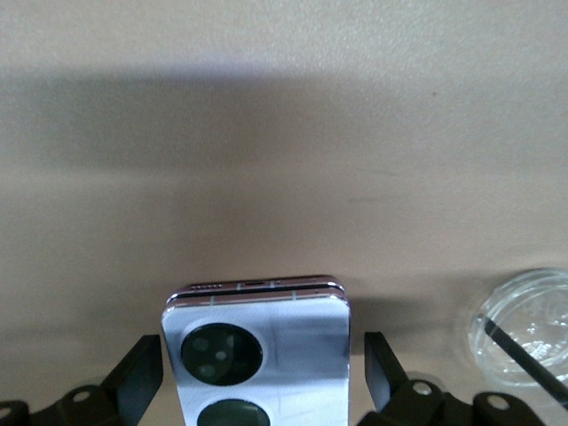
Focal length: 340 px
Question: In a straight line, how far is the phone from the fingertips? (in millimeters)
Answer: 31 millimeters

